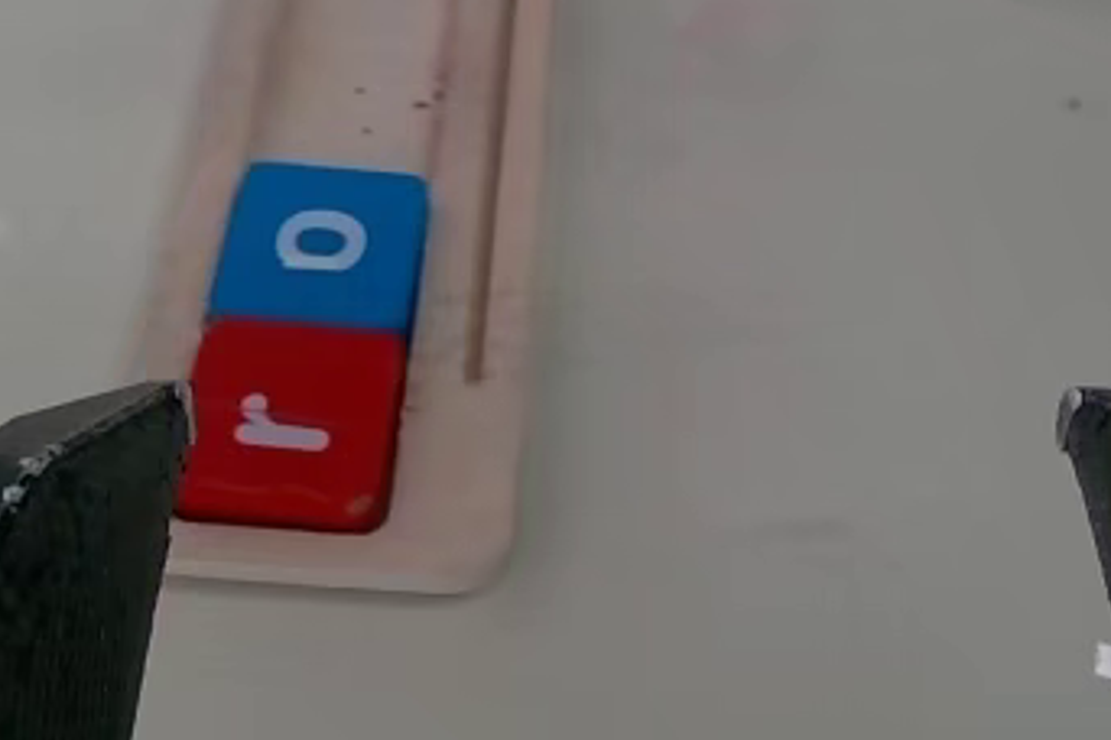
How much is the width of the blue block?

3.0 cm.

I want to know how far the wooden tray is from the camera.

22.5 cm.

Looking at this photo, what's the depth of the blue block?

19.5 cm.

